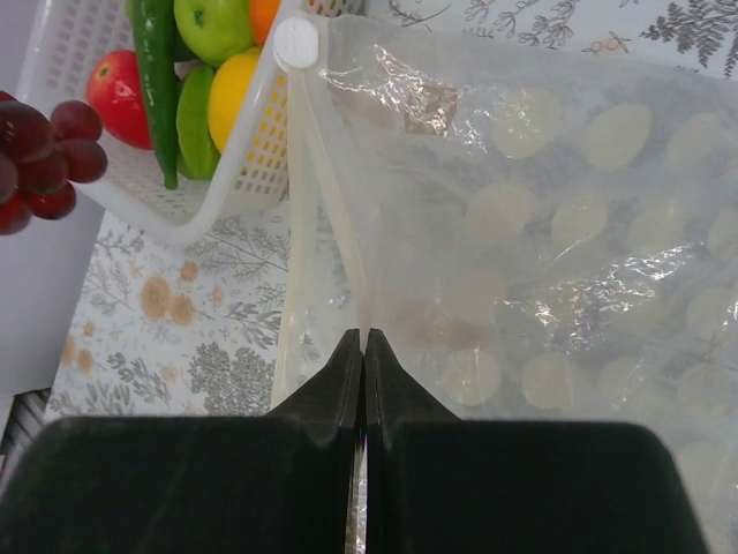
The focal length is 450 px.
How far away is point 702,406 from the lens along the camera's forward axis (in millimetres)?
256

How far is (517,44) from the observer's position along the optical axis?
0.298 m

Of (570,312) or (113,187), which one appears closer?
(570,312)

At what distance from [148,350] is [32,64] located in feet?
0.896

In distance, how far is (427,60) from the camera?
12.34 inches

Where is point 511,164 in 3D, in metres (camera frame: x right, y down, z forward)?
(0.094, -0.078, 0.299)

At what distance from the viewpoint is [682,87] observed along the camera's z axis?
0.257 m

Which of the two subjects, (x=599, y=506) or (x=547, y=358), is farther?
(x=547, y=358)

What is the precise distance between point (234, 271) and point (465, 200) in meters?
0.217

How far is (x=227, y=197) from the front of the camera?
302 mm

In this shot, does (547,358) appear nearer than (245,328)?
Yes

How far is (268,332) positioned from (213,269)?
8.6 centimetres

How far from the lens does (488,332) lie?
1.026 feet

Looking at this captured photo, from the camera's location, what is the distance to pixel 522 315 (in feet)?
1.000

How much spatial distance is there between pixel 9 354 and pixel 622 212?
0.653 m

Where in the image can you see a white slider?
(296, 44)

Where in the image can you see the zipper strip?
[338,219]

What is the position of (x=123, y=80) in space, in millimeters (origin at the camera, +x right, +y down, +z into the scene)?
(-200, -164, 365)

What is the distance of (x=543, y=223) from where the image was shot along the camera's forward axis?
0.296m
